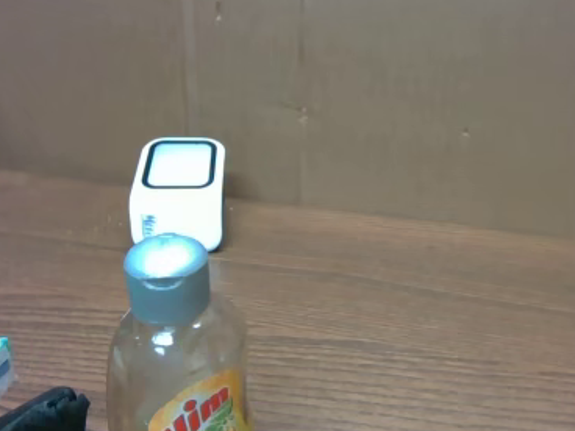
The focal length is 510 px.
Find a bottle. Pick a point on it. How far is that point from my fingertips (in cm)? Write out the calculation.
Where the fingertips would meet: at (352, 416), depth ≈ 9.5 cm
Bottle: at (178, 413), depth ≈ 20.5 cm
Ahead = object depth − fingertip depth = 20.5 − 9.5 = 11.0 cm
Right of the fingertips ≈ -7.1 cm
Down from the fingertips ≈ 3.9 cm
Distance = √(ahead² + right² + down²) = √(11.0² + (-7.1)² + 3.9²) = 13.7 cm
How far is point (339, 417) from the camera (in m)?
0.336
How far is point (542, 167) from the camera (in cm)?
58.0
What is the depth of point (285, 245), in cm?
55.3
